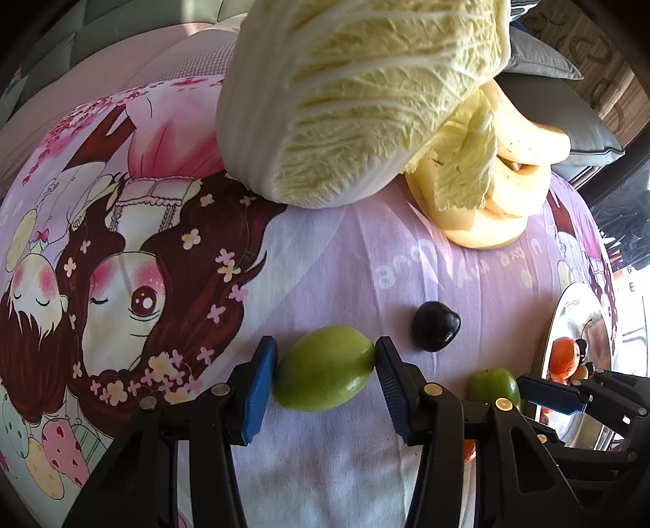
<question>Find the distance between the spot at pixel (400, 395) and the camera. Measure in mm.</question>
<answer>80 millimetres</answer>
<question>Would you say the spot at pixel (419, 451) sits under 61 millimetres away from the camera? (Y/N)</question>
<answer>N</answer>
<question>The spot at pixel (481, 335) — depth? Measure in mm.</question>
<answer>152 millimetres</answer>
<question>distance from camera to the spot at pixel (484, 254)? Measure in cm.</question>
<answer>17.9 centimetres</answer>
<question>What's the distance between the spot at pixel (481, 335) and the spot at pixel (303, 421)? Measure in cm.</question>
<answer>13.5 centimetres</answer>
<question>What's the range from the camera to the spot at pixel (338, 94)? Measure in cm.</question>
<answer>6.3 centimetres</answer>
